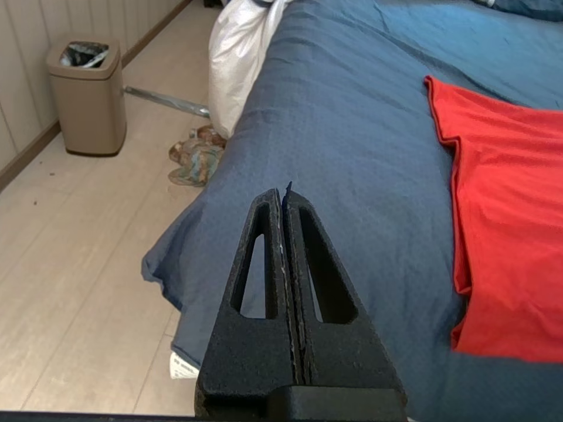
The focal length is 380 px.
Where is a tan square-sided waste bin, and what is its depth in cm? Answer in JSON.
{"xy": [87, 97], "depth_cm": 98.6}
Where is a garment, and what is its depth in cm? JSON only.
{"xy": [533, 217], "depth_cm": 37.1}
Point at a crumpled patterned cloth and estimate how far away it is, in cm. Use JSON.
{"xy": [196, 158], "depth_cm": 112.1}
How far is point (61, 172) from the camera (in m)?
1.035
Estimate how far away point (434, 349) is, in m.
0.362
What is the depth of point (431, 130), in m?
0.450
